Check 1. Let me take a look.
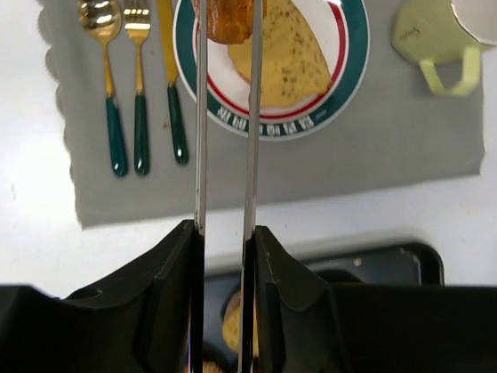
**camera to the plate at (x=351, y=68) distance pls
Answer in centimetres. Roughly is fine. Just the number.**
37

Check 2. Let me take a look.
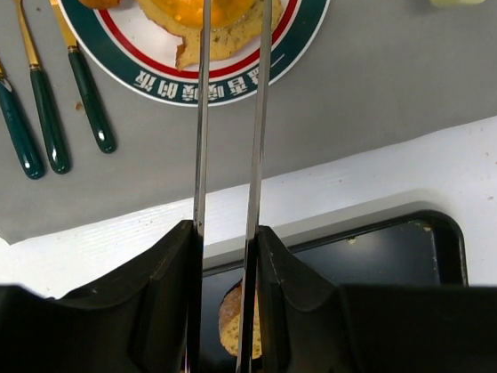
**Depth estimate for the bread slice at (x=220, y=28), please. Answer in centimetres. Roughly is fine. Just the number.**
22

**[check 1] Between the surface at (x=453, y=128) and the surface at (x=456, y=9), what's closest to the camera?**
surface at (x=456, y=9)

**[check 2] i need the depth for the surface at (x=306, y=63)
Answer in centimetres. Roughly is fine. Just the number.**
28

